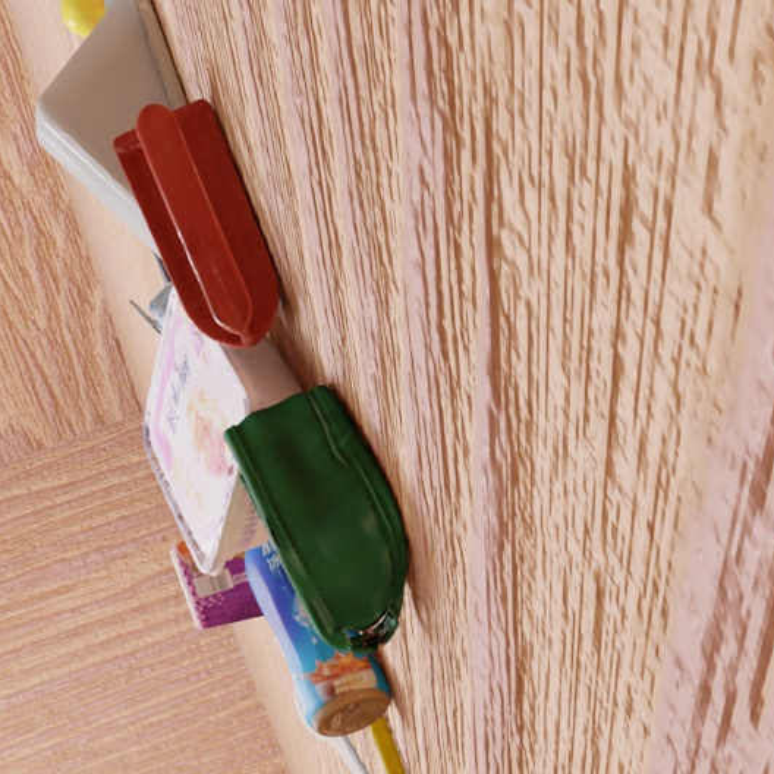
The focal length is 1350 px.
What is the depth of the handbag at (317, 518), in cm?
75.3
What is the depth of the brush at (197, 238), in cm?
78.5
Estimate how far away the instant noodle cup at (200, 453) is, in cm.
87.9
